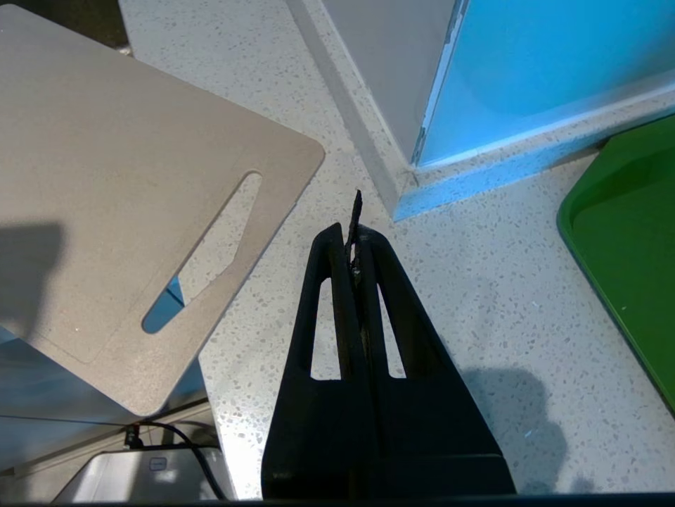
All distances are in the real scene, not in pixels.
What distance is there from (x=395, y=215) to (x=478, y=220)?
0.07m

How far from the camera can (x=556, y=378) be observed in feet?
1.07

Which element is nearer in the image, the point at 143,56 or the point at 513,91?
the point at 513,91

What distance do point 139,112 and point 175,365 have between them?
0.24 metres

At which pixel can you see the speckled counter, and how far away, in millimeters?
(475, 296), 348 millimeters

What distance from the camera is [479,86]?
0.25 metres

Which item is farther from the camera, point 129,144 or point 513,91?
point 129,144

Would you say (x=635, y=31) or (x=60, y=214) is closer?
(x=635, y=31)

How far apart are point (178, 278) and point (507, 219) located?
0.27m

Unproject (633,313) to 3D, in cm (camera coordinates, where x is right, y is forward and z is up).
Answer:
(21.6, 34.0, -4.4)

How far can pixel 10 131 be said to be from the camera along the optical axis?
39.7 cm

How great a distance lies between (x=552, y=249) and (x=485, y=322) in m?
0.08

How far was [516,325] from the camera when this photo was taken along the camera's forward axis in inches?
13.38

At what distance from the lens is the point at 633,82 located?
324 millimetres

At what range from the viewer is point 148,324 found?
335 millimetres

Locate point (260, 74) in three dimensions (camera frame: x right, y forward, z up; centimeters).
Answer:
(-7.5, 43.0, 17.2)

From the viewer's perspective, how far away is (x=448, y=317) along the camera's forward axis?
0.34 meters

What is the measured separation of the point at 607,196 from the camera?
37.5cm
